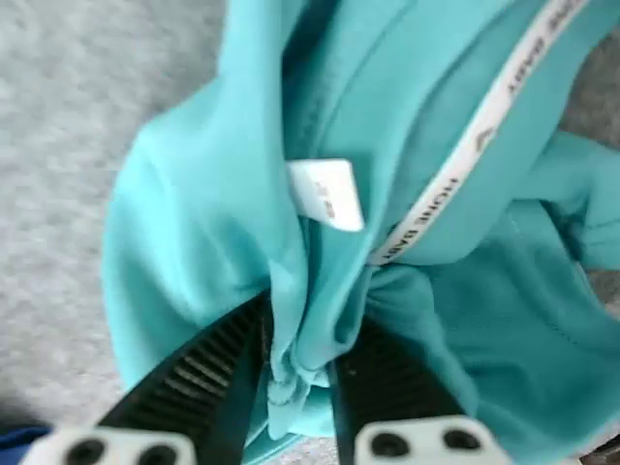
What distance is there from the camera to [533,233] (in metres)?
0.120

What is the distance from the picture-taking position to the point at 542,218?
0.118 m

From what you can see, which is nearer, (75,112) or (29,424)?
(75,112)

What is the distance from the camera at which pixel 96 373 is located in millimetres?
162

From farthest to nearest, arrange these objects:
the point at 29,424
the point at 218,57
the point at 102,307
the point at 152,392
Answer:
the point at 29,424 > the point at 102,307 > the point at 218,57 > the point at 152,392

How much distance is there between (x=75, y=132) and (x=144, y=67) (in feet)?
0.088

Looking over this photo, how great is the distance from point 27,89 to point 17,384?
112mm

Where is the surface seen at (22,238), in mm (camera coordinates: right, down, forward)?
(-83, 3, 134)

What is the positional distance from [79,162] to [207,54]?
4.7cm

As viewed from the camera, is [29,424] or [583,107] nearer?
[583,107]

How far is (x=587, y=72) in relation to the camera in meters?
0.116

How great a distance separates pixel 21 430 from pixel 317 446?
118 mm

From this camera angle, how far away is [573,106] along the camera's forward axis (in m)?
0.120

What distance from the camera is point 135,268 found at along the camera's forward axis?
5.06 inches

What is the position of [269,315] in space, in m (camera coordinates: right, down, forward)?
(-0.008, 0.024, 0.120)

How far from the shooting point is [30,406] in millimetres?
169

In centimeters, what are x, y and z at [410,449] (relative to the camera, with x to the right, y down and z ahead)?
(1.8, 3.6, 7.2)

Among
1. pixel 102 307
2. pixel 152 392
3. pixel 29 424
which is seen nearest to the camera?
pixel 152 392

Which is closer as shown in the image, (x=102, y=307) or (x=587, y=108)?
(x=587, y=108)

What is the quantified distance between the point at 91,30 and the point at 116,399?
13.1 centimetres

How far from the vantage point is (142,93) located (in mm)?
114

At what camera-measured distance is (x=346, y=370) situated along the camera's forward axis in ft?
0.311

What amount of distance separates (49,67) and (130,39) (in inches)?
0.86
